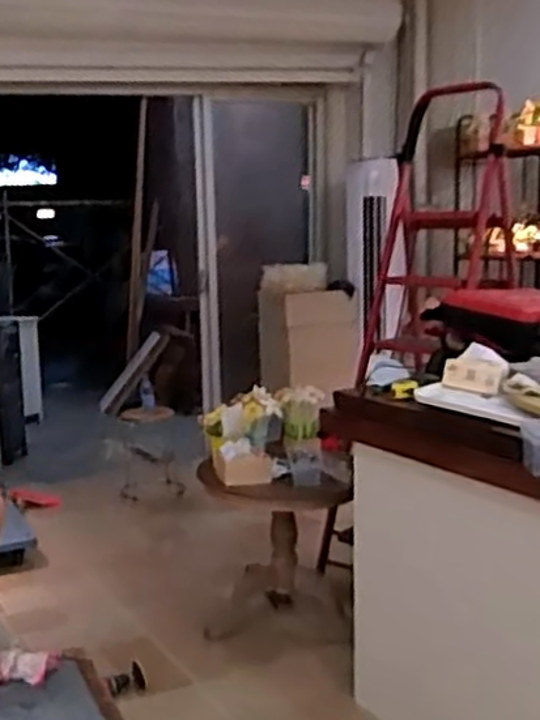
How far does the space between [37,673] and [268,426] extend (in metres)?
1.417

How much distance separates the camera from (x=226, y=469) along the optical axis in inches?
105.36

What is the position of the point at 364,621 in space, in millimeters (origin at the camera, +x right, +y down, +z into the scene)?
(262, 761, 2494)

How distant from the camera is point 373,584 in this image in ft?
8.294

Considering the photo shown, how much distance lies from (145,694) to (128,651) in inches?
9.35

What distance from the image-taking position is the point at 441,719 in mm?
2195

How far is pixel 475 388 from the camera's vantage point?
6.988 ft

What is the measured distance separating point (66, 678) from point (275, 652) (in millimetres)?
1188

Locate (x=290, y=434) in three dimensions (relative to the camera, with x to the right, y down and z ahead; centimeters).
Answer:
(5.8, 25.5, 288.1)

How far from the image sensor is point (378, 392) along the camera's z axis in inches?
90.74

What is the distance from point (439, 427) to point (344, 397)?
348mm

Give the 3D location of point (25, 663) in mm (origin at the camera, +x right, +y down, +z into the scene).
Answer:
(-495, 618, 1640)

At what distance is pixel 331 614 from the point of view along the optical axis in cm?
279.7

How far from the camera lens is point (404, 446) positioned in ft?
6.970

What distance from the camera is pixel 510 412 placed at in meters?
1.979

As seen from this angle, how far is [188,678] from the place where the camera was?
260.7cm

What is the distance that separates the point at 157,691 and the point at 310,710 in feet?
1.604
